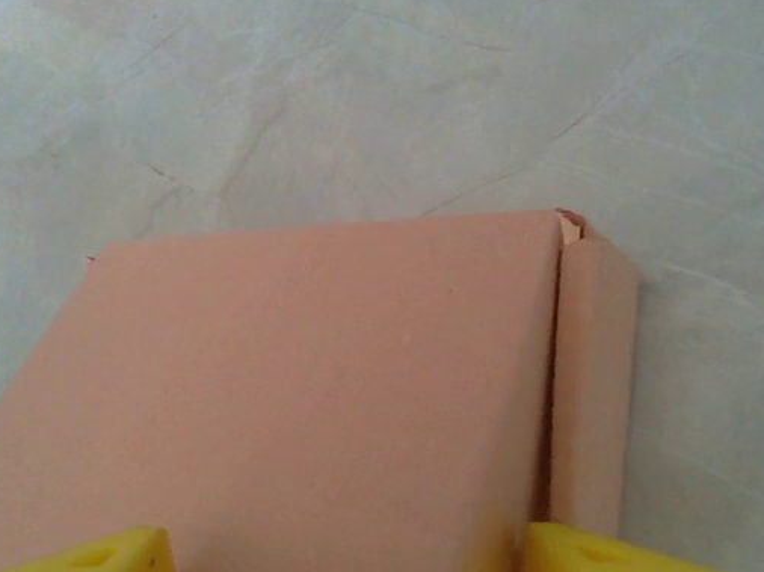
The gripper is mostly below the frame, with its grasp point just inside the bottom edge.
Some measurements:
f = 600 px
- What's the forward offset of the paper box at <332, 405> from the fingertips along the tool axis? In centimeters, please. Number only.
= 1.9
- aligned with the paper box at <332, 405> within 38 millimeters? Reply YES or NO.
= YES
